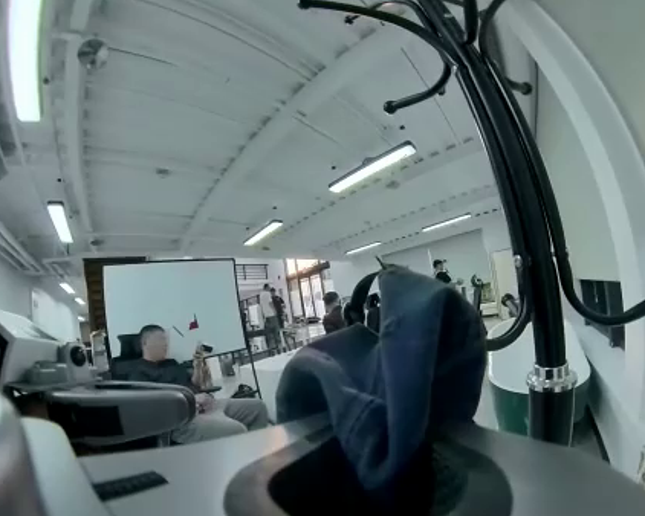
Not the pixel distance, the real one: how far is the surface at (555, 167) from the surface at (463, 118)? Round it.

119 cm

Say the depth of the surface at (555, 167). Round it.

142 cm

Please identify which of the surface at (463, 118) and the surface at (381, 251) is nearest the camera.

the surface at (463, 118)

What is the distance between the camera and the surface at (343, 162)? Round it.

309 cm

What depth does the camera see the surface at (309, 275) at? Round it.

441 cm

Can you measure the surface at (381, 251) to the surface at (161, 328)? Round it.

387 cm

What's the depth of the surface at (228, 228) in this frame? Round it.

459 cm

